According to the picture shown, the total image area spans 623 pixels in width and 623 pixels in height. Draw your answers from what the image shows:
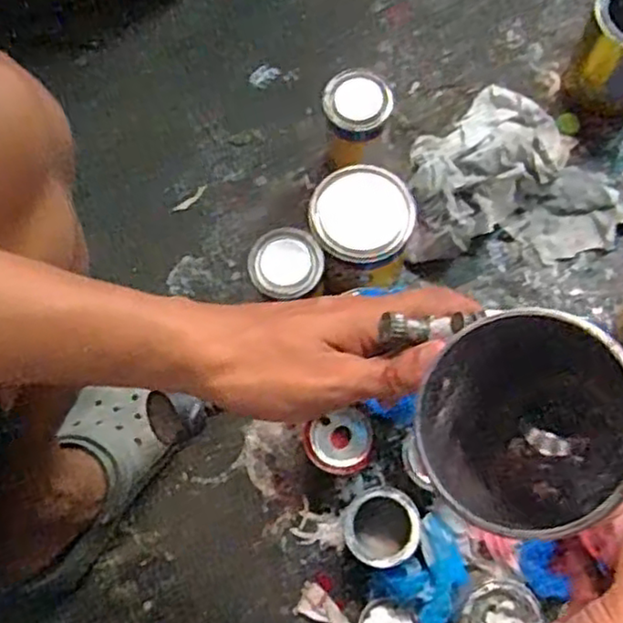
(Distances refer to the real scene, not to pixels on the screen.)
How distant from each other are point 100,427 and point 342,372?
451 millimetres

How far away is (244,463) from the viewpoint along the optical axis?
0.766 metres

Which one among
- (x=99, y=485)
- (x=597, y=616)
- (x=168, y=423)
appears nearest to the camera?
(x=597, y=616)

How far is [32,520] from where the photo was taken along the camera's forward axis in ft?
2.032

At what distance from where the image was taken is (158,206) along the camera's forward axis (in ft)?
2.827

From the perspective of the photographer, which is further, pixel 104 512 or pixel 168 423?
pixel 104 512

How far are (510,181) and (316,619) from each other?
52.8 cm

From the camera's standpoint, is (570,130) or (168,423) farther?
(570,130)

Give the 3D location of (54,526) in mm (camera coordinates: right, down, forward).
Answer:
(-233, 195, 637)

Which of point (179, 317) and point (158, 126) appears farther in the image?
point (158, 126)

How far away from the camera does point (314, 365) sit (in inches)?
13.08

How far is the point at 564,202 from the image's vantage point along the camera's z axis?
33.05 inches

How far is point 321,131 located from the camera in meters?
0.885

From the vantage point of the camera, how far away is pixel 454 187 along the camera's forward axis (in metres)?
0.809

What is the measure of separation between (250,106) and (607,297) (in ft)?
1.627

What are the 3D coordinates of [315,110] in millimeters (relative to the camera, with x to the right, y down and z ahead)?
(5, -254, 891)

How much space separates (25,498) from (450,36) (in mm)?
753

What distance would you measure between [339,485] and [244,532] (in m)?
0.112

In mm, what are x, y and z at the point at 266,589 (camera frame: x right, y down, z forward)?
(-47, 290, 724)

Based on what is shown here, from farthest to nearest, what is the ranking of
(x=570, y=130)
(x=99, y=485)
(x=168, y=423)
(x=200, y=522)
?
1. (x=570, y=130)
2. (x=200, y=522)
3. (x=99, y=485)
4. (x=168, y=423)

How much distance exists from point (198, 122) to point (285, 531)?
19.94 inches

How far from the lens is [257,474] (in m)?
0.760

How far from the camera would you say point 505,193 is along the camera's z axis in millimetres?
816
